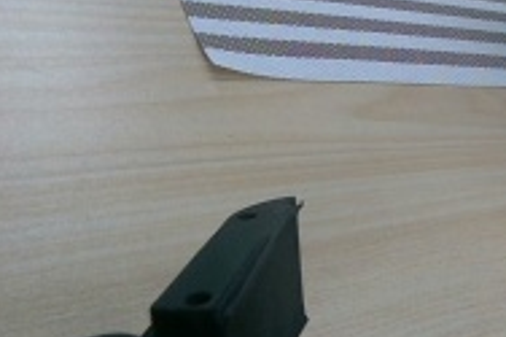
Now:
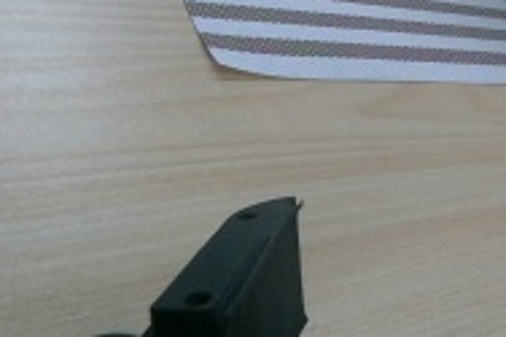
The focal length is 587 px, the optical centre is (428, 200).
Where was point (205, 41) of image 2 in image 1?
[201, 41]
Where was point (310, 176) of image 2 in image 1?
[304, 177]
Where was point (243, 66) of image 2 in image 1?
[238, 66]
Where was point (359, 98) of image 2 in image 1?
[354, 100]
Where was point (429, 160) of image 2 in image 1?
[423, 162]
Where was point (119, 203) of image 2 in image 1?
[110, 203]
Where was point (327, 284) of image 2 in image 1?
[317, 286]
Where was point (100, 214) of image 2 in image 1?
[91, 213]
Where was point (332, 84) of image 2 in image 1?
[327, 86]
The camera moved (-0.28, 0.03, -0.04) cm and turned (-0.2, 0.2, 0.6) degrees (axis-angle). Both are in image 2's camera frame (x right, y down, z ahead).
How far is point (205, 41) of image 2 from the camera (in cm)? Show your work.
Match in image 1: (201, 41)
Lens distortion: small
Corrected for the turn = (201, 41) rotated by (0.2, -0.2, -0.6) degrees = (197, 41)
Parallax in x = 197 - 205 = -8 px, too small to triangulate
Depth ~ 20.7 cm
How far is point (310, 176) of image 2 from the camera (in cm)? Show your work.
Match in image 1: (304, 177)
Lens distortion: small
Corrected for the turn = (304, 177) rotated by (0.2, -0.2, -0.6) degrees = (302, 176)
Parallax in x = 302 - 310 = -8 px, too small to triangulate
Depth ~ 17.9 cm
